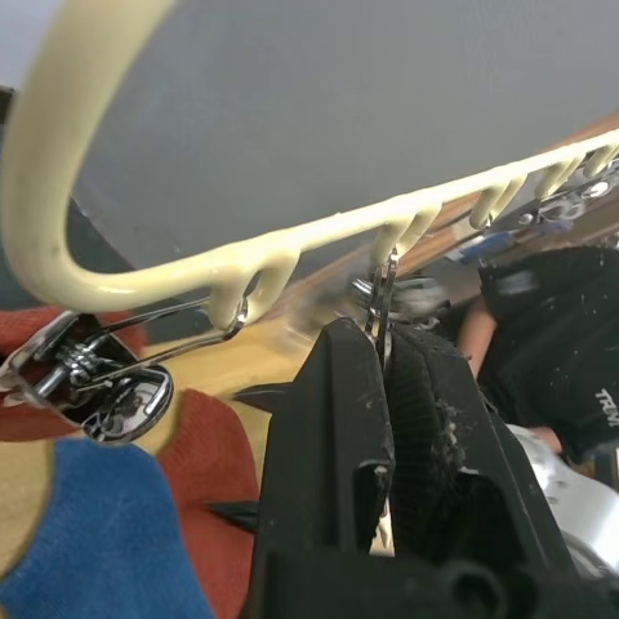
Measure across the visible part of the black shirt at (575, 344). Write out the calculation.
True size ≈ 38.7 cm
Opposite edges: (545, 253), (609, 446)
Size in the image = √((609 - 545)² + (446 - 253)²) = 203 px
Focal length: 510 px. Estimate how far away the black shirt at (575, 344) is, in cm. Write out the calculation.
Depth = focal length · true size / size in the image = 510 · 38.7 / 203 = 97.2 cm
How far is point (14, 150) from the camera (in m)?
0.075
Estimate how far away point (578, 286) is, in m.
0.938
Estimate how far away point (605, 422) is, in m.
0.944
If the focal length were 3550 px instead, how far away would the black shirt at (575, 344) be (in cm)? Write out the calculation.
Depth = focal length · true size / size in the image = 3550 · 38.7 / 203 = 676.8 cm
